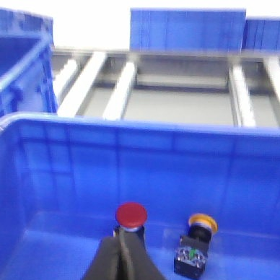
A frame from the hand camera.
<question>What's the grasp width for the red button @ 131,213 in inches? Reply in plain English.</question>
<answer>I'd put it at 1.4 inches.</answer>
